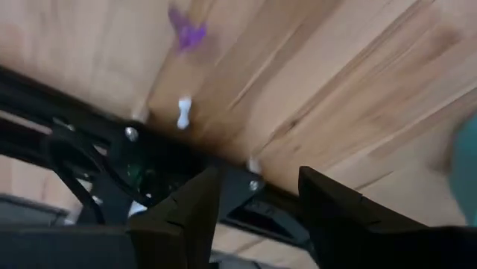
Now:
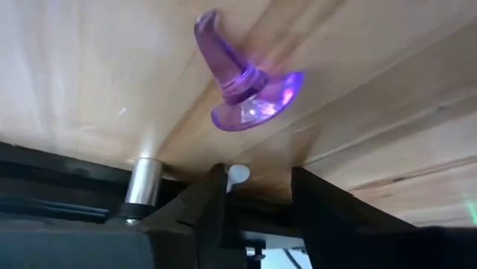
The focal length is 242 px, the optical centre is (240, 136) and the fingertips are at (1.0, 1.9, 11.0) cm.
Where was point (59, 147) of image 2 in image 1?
[93, 90]
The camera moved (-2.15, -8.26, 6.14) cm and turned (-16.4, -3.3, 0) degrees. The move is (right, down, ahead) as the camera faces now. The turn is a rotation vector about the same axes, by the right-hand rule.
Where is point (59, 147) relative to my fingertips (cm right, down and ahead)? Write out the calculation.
Same point in image 1: (93, 90)
Lens distortion: small
Without the rotation = (93, 90) rotated by (16.4, 3.3, 0) degrees = (98, 15)
Parallax in y = 15 - 147 = -132 px
Pixels from centre = 15 - 136 = -121 px
Depth = (focal length * move down - pixels from centre * move ahead) / parallax = (242 * (-8.26) - (-121) * 6.14) / (-132) = (-1998.92 - (-742.94)) / (-132) = -1255.98 / (-132) = 9.5 cm
Right of the camera = (x - centre x) * depth / focal length = (59 - 240) * 9.5 / 242 = -7.1 cm
Down from the camera = (y - centre y) * depth / focal length = (147 - 136) * 9.5 / 242 = 0.4 cm
From the fingertips = (right, down, depth) - fingertips = (-7.1, 0.4, 9.5) - (1.0, 1.9, 11.0) = (-8.1, -1.5, -1.5) cm
Between the fingers? no
